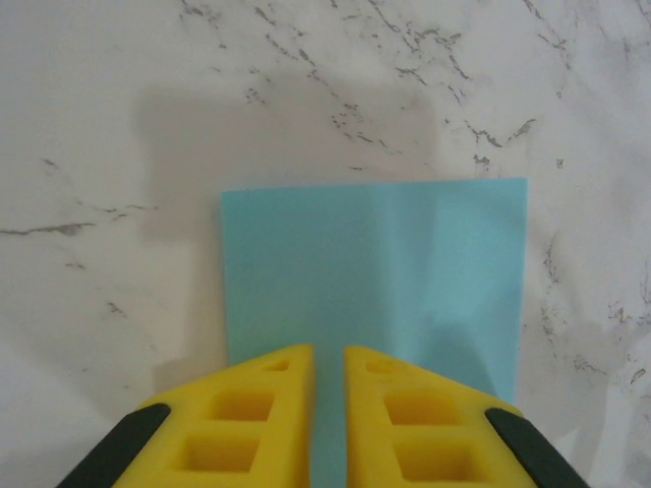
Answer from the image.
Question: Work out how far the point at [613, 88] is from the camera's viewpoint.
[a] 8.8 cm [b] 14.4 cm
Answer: b

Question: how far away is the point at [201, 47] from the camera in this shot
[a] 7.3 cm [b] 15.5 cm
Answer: a

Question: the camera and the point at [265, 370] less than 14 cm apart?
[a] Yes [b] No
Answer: a

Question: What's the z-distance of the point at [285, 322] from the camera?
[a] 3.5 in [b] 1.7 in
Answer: a

